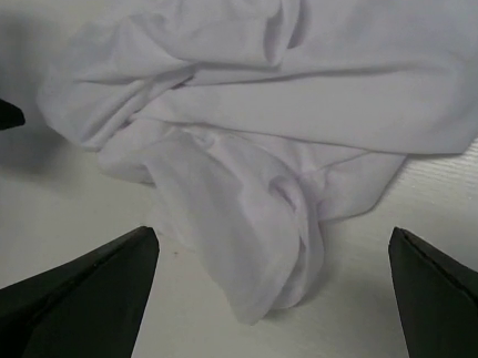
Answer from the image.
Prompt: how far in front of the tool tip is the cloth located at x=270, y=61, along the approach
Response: around 14.8 cm

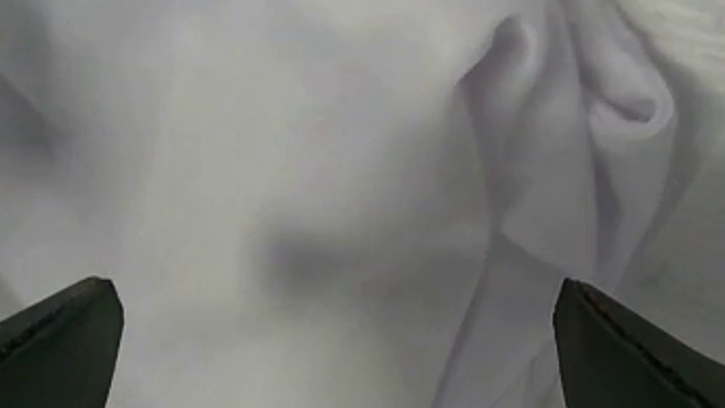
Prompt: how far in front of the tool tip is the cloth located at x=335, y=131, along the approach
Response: around 4.1 cm

